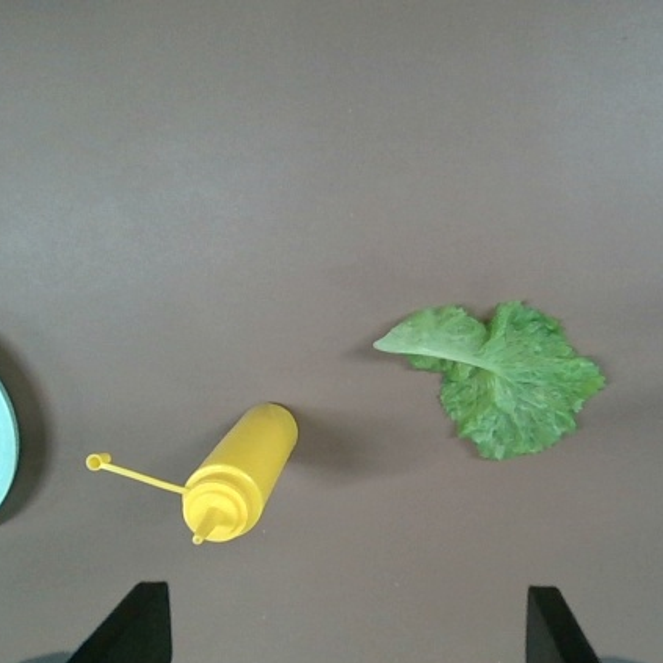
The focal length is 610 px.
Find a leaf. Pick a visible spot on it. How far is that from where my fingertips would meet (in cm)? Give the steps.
Where the fingertips would meet: pixel (354, 599), depth ≈ 16.4 cm
Leaf: pixel (518, 384), depth ≈ 45.8 cm
Ahead = object depth − fingertip depth = 45.8 − 16.4 = 29.4 cm
Right of the fingertips ≈ 10.4 cm
Down from the fingertips ≈ -5.5 cm
Total distance = √(ahead² + right² + down²) = √(29.4² + 10.4² + (-5.5)²) = 31.7 cm
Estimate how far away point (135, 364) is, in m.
0.482
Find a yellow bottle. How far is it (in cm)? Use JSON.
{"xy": [224, 494], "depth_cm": 34.7}
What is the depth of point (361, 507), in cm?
50.5
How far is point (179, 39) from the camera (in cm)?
42.6
